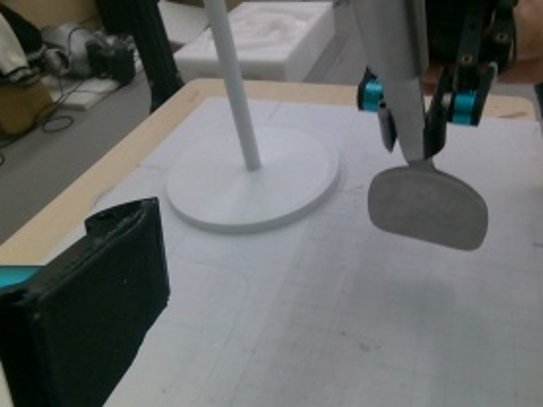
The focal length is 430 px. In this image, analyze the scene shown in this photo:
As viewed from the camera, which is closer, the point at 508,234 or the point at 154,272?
the point at 154,272

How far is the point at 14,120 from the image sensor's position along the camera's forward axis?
6.800ft

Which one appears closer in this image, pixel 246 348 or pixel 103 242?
pixel 103 242

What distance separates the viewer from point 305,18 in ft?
7.464

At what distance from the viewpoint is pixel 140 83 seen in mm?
2396

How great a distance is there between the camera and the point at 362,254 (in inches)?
15.94

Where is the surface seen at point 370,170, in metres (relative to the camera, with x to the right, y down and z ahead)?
(0.120, -0.040, 0.503)

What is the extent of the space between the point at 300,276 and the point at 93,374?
1.100ft

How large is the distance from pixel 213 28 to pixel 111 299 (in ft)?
1.243

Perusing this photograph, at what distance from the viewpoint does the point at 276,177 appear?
0.498 meters

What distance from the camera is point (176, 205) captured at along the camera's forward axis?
1.604ft

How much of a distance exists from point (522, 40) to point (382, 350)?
242 millimetres

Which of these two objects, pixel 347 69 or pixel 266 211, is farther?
pixel 347 69

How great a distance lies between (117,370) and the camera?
0.077 meters

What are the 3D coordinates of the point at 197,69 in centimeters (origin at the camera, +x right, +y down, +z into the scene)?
(-34.2, -63.5, 206.9)

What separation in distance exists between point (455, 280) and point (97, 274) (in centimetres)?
35.5

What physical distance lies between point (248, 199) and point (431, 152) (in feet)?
0.961

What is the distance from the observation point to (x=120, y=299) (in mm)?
78

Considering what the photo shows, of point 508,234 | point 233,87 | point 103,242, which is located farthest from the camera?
point 233,87

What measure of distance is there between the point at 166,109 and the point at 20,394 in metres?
0.714

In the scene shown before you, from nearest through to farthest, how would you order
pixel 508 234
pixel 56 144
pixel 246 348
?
pixel 246 348 < pixel 508 234 < pixel 56 144

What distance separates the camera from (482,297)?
1.135 feet

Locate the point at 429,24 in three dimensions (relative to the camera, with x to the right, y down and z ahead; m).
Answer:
(0.094, -0.106, 0.240)
